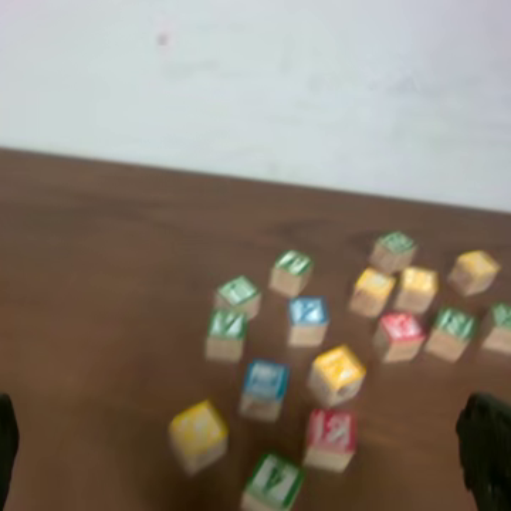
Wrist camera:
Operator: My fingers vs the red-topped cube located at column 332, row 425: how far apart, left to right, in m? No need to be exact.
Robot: Right: 0.07 metres
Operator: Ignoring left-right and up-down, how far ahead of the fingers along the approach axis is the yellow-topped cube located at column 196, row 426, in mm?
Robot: Approximately 169 millimetres
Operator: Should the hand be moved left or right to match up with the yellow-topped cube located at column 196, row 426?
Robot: Left
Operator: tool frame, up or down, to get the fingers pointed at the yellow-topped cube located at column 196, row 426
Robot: Down
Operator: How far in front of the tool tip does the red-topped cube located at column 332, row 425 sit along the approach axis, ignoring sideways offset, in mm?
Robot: Approximately 173 millimetres
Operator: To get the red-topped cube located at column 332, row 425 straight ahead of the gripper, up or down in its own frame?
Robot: Down
